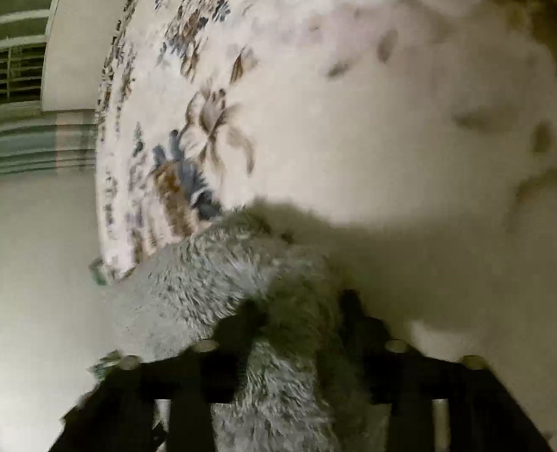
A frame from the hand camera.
**Question:** The floral blanket near <429, 133> is how far from the camera? [cm] Reply in plain English. Don't guess: give "null" if it isn't shown.
**Answer:** I'd say 8.4 cm.

**Question:** Point <513, 310> is how far from point <342, 123>? [cm] Reply in plain English.
**Answer:** roughly 11.0 cm

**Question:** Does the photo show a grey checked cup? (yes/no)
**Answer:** no

**Question:** Depth check: which is nearer the camera, point <136, 192> or point <397, 278>? Reply in plain English.
**Answer:** Point <397, 278> is in front.

